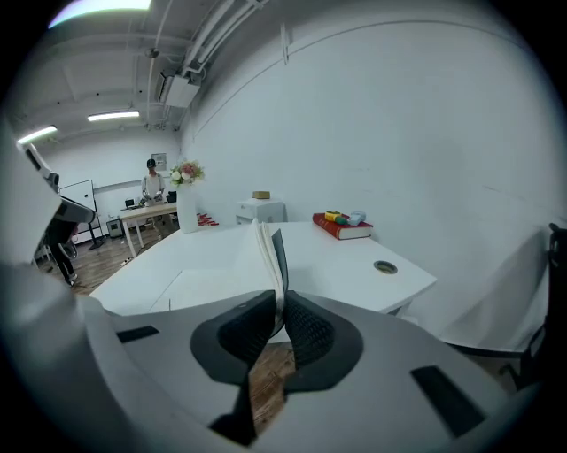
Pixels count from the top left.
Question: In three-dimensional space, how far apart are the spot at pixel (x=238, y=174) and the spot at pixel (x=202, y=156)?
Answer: 4.6ft

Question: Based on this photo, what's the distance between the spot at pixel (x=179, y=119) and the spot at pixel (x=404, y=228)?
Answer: 17.7ft

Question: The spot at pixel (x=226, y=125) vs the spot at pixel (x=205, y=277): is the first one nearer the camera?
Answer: Nope

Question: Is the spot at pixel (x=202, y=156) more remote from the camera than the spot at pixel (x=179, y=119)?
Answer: Nope

